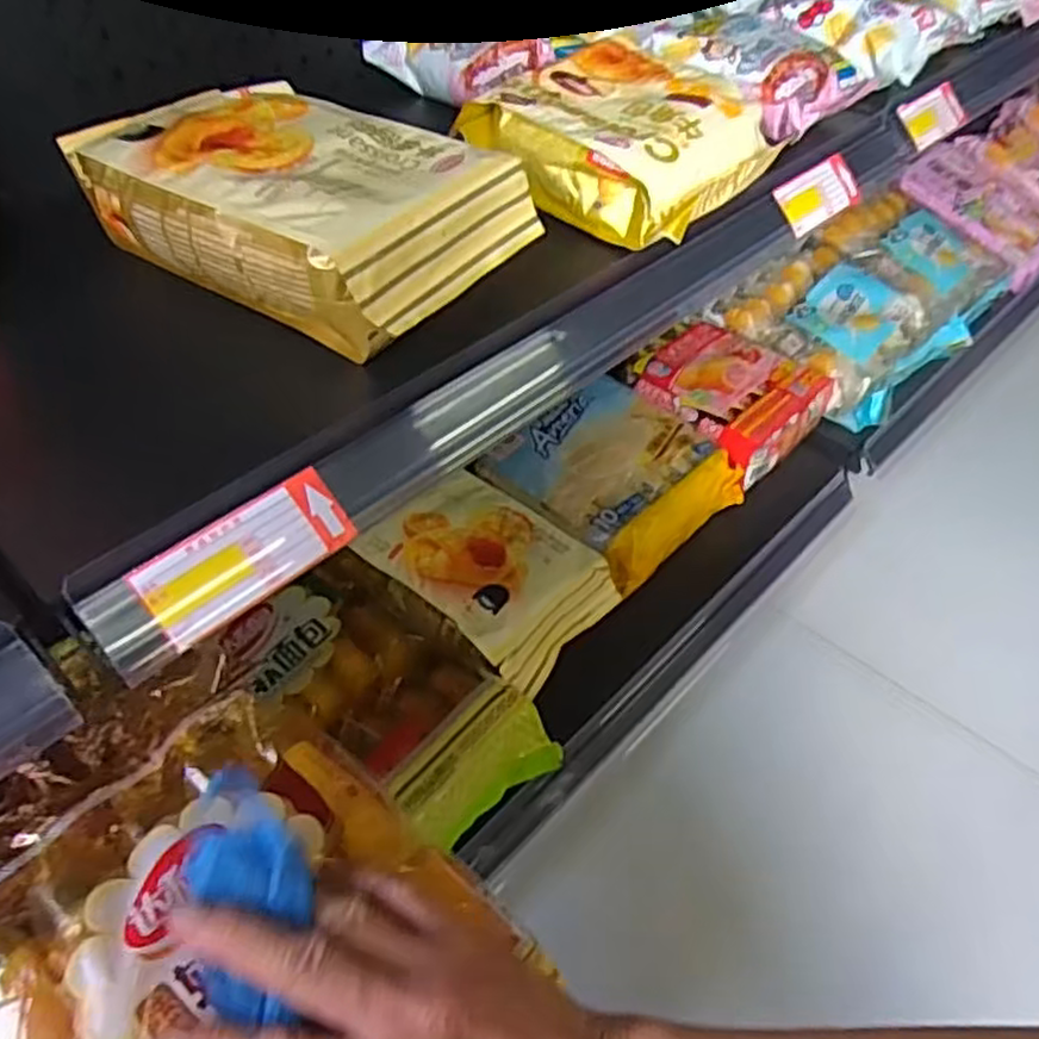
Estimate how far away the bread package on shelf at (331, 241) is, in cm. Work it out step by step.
Edges: (58, 136), (481, 275)
Actual size ≈ 26.5 cm
Size in the image = √((481 − 58)² + (275 − 136)²) = 445 px
Focal length ≈ 820 px
Depth = focal length × actual size ÷ size in the image = 820 × 26.5 ÷ 445 = 48.8 cm
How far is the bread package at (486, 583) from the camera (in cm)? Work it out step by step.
Edges: (365, 531), (544, 683)
Actual size ≈ 20.0 cm
Size in the image = √((544 − 365)² + (683 − 531)²) = 235 px
Depth = focal length × actual size ÷ size in the image = 820 × 20.0 ÷ 235 = 69.8 cm
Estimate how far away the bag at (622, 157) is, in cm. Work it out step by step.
Edges: (500, 85), (679, 243)
Actual size ≈ 16.1 cm
Size in the image = √((679 − 500)² + (243 − 85)²) = 239 px
Depth = focal length × actual size ÷ size in the image = 820 × 16.1 ÷ 239 = 55.2 cm
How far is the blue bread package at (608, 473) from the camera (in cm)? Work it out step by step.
Edges: (475, 464), (743, 498)
Actual size ≈ 25.5 cm
Size in the image = √((743 − 475)² + (498 − 464)²) = 270 px
Depth = focal length × actual size ÷ size in the image = 820 × 25.5 ÷ 270 = 77.4 cm
